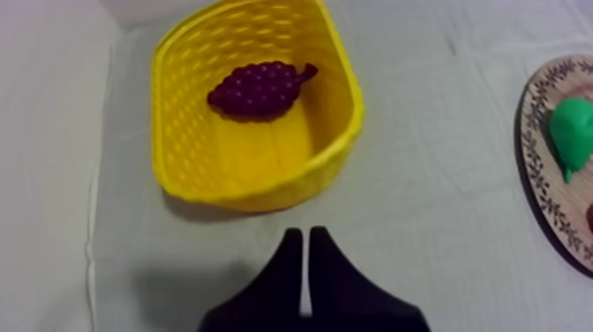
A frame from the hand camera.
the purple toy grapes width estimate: 6.5 centimetres
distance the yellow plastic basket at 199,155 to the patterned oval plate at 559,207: 41.7 centimetres
